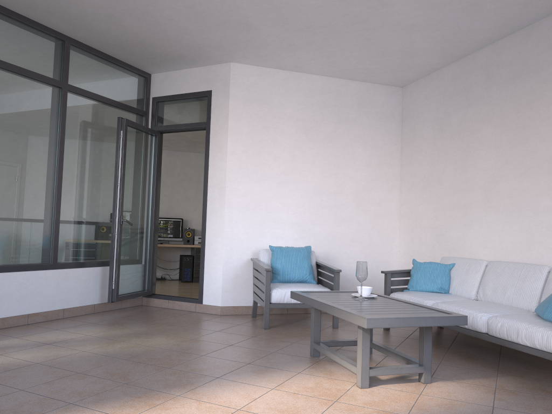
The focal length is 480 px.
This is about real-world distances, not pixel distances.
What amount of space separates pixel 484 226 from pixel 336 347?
1.98 metres

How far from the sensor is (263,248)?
18.3 feet

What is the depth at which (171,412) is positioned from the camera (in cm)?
246

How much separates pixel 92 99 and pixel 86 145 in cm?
53

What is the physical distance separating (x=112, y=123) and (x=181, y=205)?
465 cm

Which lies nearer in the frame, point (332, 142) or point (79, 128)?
point (79, 128)

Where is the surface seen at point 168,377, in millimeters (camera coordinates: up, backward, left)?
(-1087, -3047, 685)

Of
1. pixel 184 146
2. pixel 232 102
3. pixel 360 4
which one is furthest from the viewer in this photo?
pixel 184 146

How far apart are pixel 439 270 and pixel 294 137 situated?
2.27 metres

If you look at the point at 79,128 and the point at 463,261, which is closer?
the point at 463,261

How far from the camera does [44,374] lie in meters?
3.01

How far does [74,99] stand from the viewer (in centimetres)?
504

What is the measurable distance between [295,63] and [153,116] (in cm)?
190

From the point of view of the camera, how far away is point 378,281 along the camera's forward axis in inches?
237

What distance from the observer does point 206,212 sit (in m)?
5.55

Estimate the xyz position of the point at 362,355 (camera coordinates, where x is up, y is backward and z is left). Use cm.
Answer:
(-92, -297, -54)

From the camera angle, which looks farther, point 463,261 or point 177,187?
point 177,187

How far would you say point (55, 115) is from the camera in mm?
4835

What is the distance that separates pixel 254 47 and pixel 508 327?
11.7ft

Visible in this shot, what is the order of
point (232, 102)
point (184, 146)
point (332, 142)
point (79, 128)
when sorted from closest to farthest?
point (79, 128) < point (232, 102) < point (332, 142) < point (184, 146)

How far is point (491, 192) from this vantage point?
15.3ft

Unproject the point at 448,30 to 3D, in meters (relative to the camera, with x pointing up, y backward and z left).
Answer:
(1.66, -4.49, -1.62)

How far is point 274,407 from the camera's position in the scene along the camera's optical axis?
259 centimetres
